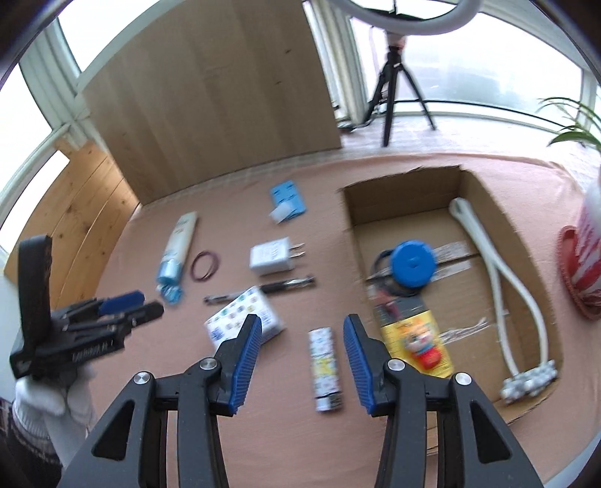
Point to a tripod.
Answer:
(394,71)

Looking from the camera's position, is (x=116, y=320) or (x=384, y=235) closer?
(x=116, y=320)

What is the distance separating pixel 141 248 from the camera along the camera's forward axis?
39.6 cm

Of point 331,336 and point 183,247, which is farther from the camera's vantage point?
point 183,247

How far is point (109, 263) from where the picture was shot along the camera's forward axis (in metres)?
0.421

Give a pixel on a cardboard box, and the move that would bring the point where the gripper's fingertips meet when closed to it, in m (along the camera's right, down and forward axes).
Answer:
[488,195], offset (0.193, -0.106, 0.046)

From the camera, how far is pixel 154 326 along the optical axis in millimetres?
283

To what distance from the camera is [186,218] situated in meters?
0.355

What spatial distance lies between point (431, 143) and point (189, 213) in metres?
0.469

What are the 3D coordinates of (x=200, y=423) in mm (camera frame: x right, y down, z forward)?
(-28, 44, 48)

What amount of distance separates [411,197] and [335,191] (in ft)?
0.370

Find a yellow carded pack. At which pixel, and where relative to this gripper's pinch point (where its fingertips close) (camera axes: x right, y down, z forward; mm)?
[417, 338], offset (93, 25, 35)

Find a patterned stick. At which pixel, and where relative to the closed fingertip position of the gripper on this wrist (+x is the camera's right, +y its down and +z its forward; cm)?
(325,366), offset (2.0, 5.6, 6.2)

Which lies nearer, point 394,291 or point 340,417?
point 340,417

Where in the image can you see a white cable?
[500,278]

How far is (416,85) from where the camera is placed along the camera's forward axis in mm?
280

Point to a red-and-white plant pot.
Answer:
(590, 240)

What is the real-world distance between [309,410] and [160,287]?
26.7cm

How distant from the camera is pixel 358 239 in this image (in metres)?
0.258

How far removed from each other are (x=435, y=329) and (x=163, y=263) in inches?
14.12

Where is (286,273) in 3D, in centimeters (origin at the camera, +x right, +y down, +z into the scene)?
(-1.8, 1.2, 26.7)

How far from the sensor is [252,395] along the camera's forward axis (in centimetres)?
20.2

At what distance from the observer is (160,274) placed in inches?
11.57
